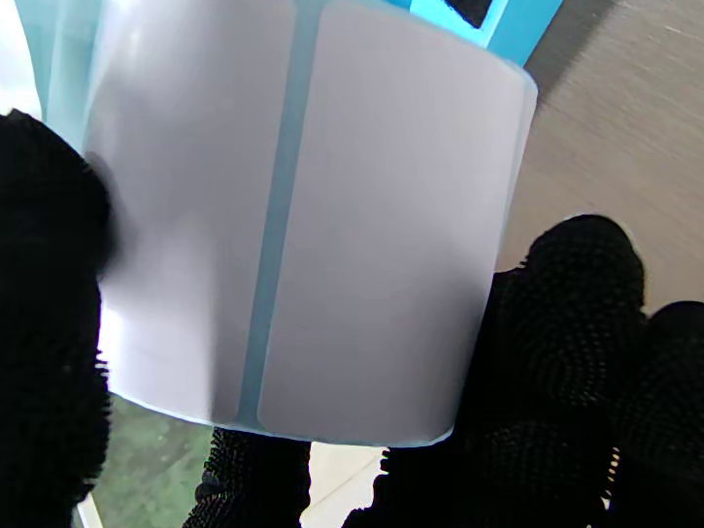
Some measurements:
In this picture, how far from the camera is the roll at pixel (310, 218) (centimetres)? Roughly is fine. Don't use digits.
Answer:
Eight centimetres
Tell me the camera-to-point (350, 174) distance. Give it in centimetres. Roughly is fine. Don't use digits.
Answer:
Eight centimetres
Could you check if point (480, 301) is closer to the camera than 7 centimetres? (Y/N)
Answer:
N
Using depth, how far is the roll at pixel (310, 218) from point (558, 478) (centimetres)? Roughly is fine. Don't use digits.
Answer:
Six centimetres
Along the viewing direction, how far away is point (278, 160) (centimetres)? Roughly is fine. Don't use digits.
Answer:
Eight centimetres
